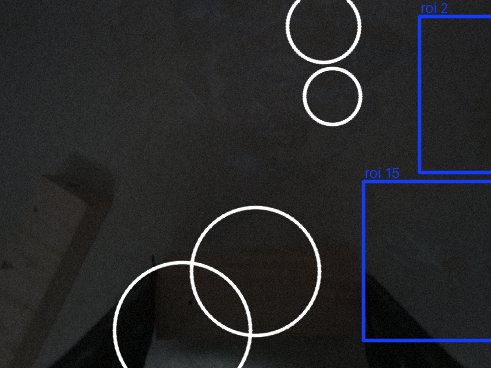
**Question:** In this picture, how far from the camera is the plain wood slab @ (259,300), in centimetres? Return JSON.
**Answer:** {"result_cm": 8.7}

